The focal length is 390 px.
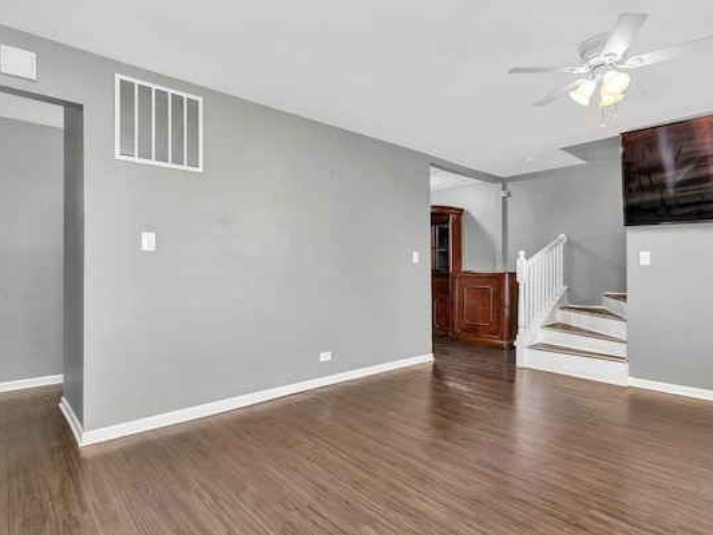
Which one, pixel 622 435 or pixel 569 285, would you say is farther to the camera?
pixel 569 285

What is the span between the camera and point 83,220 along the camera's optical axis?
9.13ft

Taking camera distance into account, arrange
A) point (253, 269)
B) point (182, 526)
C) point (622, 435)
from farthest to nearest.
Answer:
point (253, 269) > point (622, 435) > point (182, 526)

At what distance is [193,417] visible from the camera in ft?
10.3

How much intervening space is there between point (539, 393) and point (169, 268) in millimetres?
3461

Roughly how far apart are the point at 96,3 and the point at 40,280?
3.07m

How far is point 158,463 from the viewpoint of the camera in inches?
96.7

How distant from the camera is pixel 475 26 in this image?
234 cm

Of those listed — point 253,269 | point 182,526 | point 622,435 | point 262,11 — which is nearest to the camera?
point 182,526

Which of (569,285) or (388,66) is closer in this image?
(388,66)

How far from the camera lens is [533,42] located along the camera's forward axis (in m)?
2.48

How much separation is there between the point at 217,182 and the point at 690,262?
173 inches

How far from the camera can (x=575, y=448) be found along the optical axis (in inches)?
100

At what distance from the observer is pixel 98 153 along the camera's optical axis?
2795 millimetres

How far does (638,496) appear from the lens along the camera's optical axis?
1971 mm

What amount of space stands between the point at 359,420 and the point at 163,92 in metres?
2.92

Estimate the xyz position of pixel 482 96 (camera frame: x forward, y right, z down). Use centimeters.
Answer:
(331, 107, -144)

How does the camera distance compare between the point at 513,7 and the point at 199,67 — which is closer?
the point at 513,7

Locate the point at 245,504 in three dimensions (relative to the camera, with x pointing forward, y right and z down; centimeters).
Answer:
(201, -56, 121)

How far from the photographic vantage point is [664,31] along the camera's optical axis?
92.4 inches

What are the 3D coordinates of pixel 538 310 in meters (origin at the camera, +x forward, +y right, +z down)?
(5.05, 2.39, 0.57)

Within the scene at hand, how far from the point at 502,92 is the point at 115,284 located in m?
3.31

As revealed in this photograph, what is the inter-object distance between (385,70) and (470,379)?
3.11 meters
